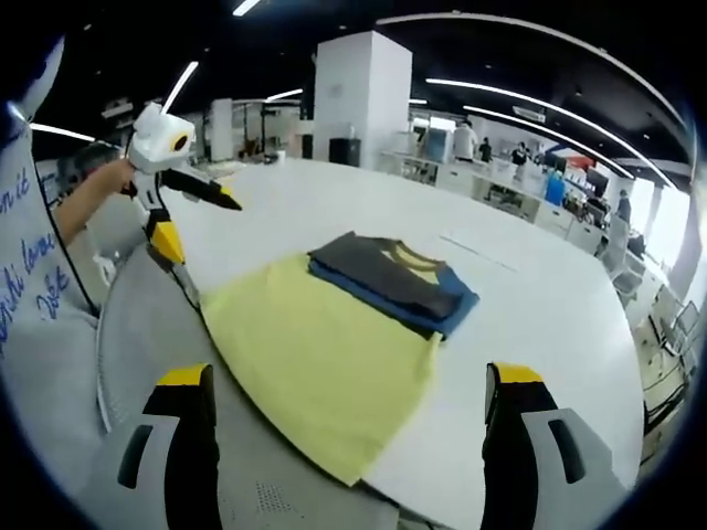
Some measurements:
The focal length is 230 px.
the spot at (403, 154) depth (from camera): 252.5 cm
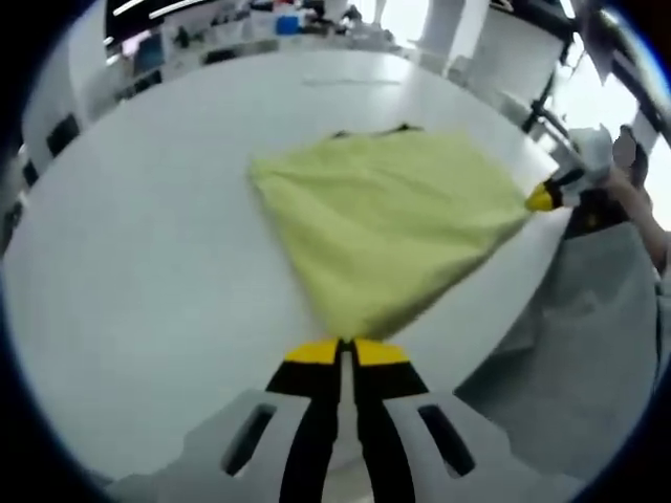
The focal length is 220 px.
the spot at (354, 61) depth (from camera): 63.7 cm
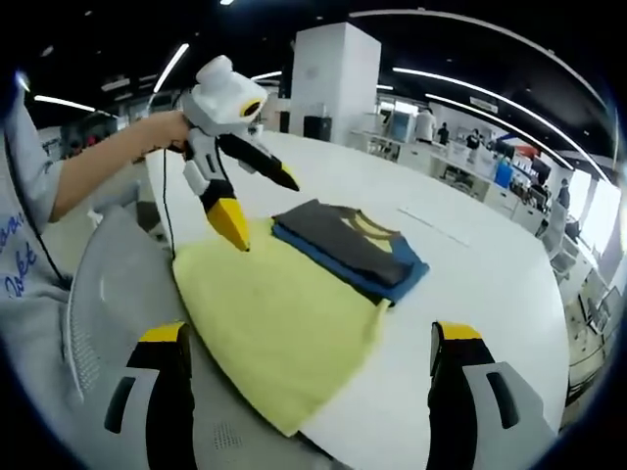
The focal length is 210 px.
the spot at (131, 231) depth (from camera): 39.4 cm
